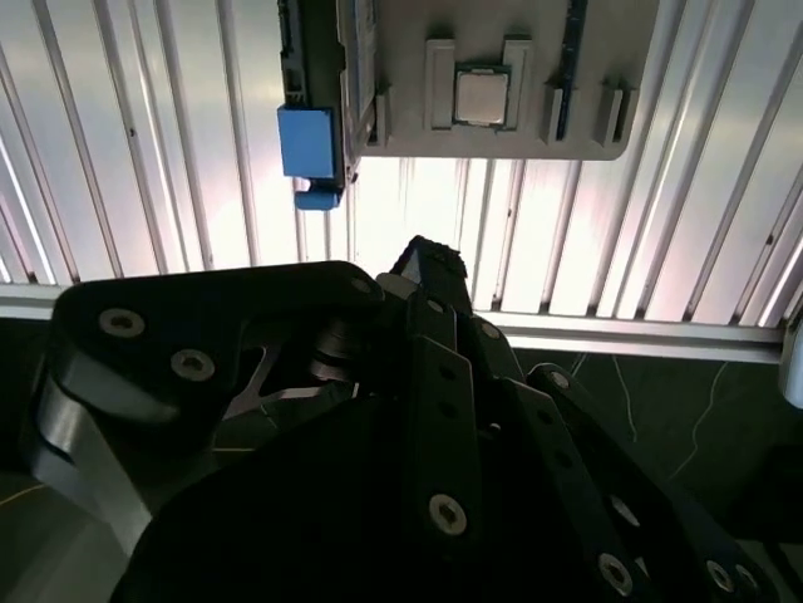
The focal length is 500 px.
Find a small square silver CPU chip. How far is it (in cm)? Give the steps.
Position in the image: (481, 94)
Opposite edges: (480, 124), (482, 69)
Size in pixels = √((482 − 480)² + (124 − 69)²) = 55 px
Physical size ≈ 3.3 cm
Depth = focal length × physical size / size in pixels = 500 × 3.3 / 55 = 30.0 cm
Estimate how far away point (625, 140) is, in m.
0.313
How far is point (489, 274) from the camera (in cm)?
40.2
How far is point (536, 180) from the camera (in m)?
0.360
